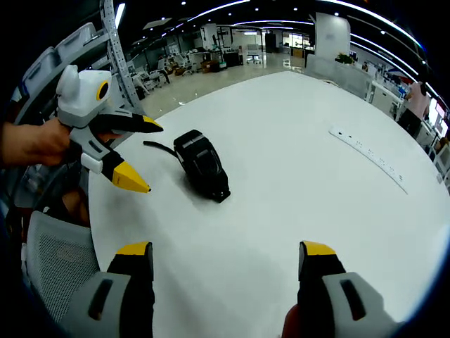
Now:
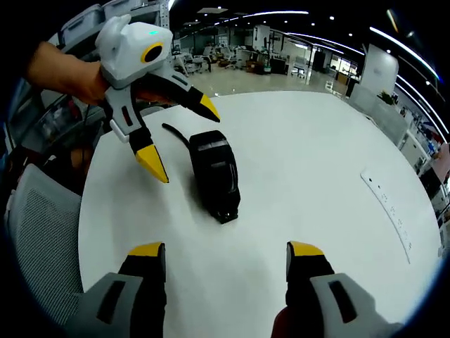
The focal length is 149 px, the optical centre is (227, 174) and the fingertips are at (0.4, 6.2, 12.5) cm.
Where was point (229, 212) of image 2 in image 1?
[222, 191]
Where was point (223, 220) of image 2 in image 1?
[219, 199]
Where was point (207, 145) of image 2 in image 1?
[189, 142]
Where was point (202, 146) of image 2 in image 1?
[186, 144]
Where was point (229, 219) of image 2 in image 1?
[224, 197]
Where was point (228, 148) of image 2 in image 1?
[206, 140]
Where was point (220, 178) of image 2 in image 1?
[206, 164]
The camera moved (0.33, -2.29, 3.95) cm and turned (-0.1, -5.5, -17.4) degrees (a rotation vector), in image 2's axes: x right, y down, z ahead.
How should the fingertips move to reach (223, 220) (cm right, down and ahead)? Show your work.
In image 1: (219, 199)
Lens distortion: small
Corrected for the turn = (219, 199) rotated by (0.1, 5.5, 17.4) degrees = (226, 197)
Parallax in y = 197 - 220 = -23 px
Pixels from centre = 197 - 174 = 23 px
Depth = (focal length * move down - pixels from centre * move ahead) / parallax = (149 * (-2.29) - 23 * 3.95) / (-23) = (-341.21 - 90.85) / (-23) = -432.06 / (-23) = 18.8 cm
Right of the camera ≈ -0.6 cm
Down from the camera ≈ 6.0 cm
Offset = (right, down, depth) - fingertips = (-0.6, 6.0, 18.8) - (0.4, 6.2, 12.5) = (-1.0, -0.2, 6.3) cm
Between the fingers? no
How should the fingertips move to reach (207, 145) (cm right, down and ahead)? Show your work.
In image 1: (189, 142)
Lens distortion: too large to triangulate
Estimated depth ≈ 15.5 cm
Right of the camera = (x - centre x) * depth / focal length = (207 - 227) * 15.5 / 149 = -2.1 cm
Down from the camera = (y - centre y) * depth / focal length = (145 - 174) * 15.5 / 149 = -3.0 cm
Offset = (right, down, depth) - fingertips = (-2.1, -3.0, 15.5) - (0.4, 6.2, 12.5) = (-2.5, -9.2, 3.0) cm
Between the fingers? no
